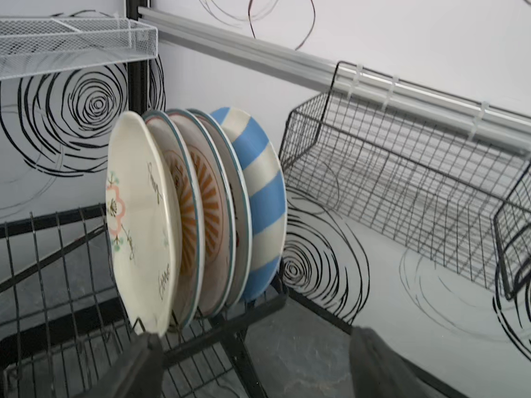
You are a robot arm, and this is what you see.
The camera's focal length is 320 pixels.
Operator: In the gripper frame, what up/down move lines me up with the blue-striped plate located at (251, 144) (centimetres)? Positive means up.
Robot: -3.4
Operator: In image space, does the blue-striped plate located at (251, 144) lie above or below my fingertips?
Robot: above
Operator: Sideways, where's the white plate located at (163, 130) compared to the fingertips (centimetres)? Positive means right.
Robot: -7.5
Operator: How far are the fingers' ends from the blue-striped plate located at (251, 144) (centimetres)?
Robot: 22.4
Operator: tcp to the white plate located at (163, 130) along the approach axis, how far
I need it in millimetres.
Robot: 193
